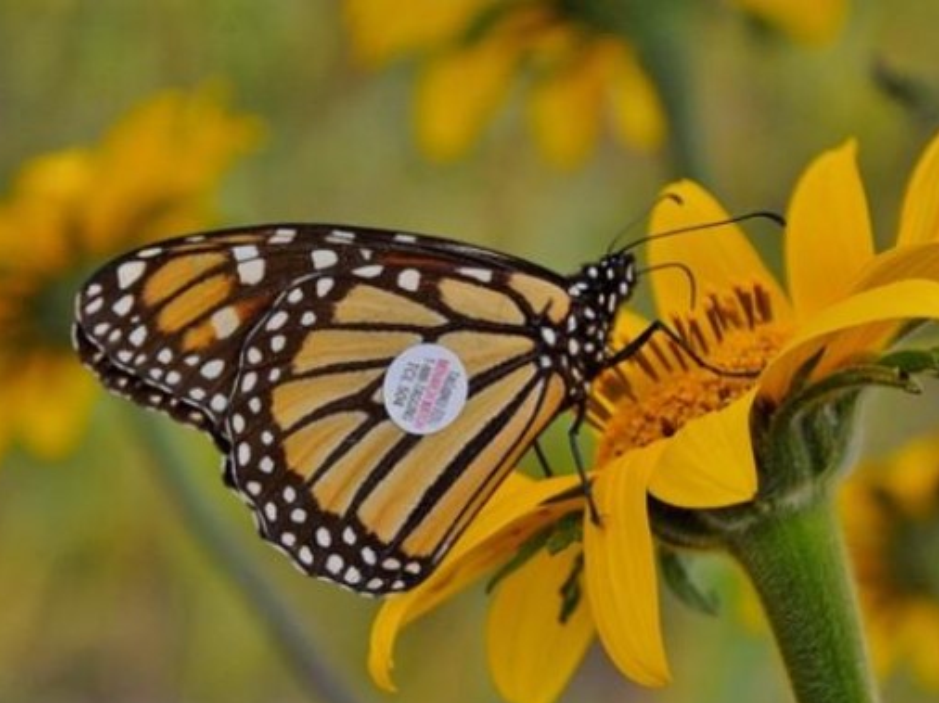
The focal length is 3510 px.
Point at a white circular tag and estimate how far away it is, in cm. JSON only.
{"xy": [425, 388], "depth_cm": 34.2}
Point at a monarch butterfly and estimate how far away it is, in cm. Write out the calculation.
Location: (357, 375)
Edges: (78, 347), (585, 397)
Size in the image = √((585 − 78)² + (397 − 347)²) = 509 px
Actual size ≈ 5.0 cm
Depth = focal length × actual size / size in the image = 3510 × 5.0 / 509 = 34.5 cm
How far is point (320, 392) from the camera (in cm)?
34.2
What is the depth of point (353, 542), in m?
0.334
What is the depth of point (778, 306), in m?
0.335
